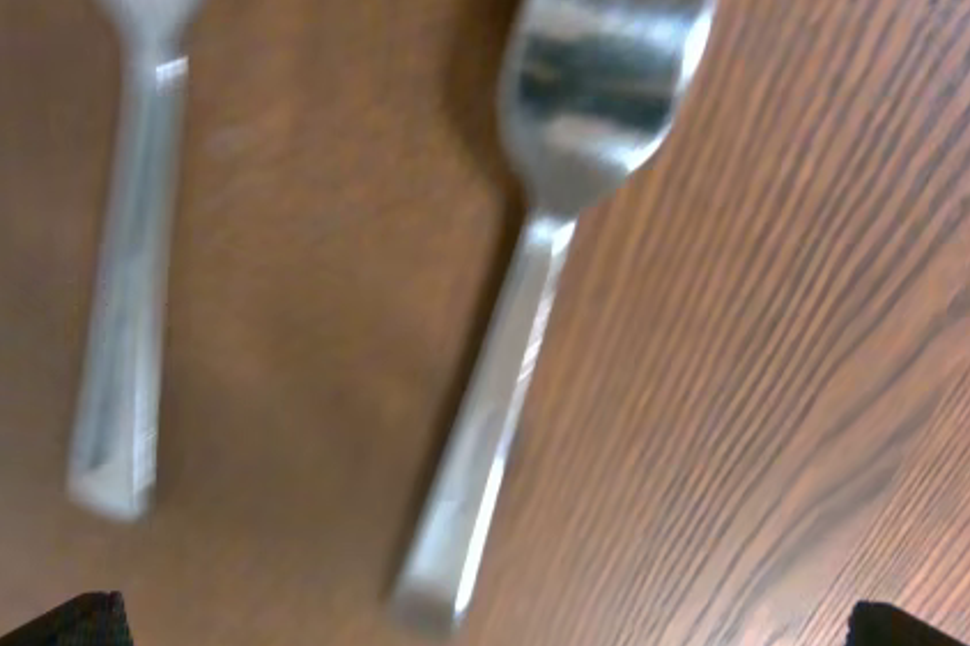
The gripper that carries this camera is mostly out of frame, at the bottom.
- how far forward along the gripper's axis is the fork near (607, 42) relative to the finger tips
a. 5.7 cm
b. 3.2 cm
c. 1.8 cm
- a
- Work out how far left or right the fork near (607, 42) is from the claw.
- 2.0 cm right
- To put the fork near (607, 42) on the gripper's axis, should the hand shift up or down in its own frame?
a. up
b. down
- a
